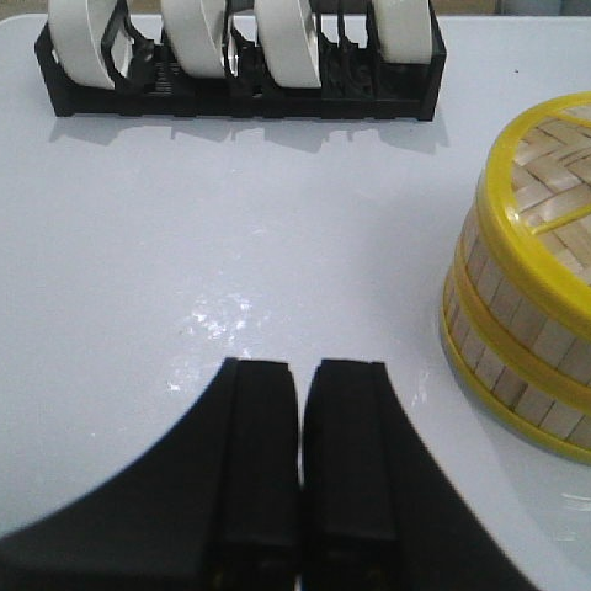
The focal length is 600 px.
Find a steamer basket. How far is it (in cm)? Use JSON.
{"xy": [568, 310], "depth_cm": 32.1}
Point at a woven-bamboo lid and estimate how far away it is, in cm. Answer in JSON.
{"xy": [587, 196], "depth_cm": 34.5}
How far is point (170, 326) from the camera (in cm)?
46.7
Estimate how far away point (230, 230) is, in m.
0.538
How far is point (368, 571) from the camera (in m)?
0.073
